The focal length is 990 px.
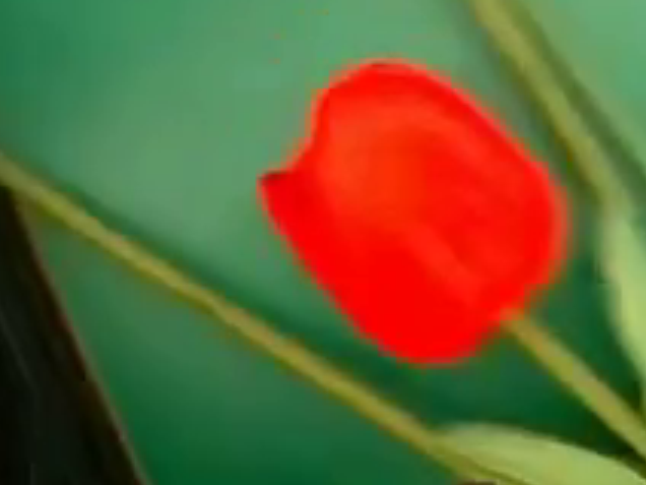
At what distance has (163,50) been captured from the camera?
18.7 cm

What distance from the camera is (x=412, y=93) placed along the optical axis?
16.1 cm

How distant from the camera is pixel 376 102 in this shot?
16.1 cm

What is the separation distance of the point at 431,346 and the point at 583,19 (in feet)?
0.207

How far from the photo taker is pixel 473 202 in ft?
0.515

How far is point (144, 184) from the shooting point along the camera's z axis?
0.188 metres

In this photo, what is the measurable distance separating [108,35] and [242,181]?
3.4cm

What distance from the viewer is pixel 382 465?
0.177m

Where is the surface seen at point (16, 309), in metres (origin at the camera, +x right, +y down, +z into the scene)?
(-0.050, 0.012, 0.180)

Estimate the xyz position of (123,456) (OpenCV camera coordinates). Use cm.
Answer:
(-3.5, 3.9, 18.7)

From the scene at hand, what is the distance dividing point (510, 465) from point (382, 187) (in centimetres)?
5.1

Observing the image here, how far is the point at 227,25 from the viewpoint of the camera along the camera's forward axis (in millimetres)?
184

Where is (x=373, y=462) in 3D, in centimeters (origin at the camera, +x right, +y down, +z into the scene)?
(0.9, 4.0, 17.8)

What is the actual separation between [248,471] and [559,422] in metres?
0.058

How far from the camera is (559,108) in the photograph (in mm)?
169

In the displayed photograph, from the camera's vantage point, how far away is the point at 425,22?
0.581 ft

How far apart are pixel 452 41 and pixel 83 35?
65mm

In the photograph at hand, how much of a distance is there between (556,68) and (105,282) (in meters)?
0.089
